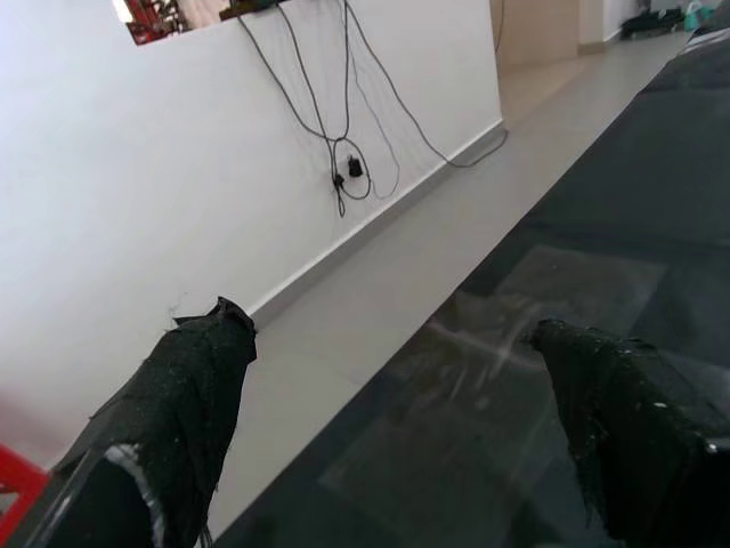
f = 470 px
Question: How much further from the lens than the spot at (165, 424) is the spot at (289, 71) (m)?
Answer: 1.238 m

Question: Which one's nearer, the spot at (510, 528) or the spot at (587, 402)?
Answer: the spot at (587, 402)

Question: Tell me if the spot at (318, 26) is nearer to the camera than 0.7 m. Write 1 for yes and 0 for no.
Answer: 0

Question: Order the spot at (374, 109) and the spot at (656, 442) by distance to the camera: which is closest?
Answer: the spot at (656, 442)

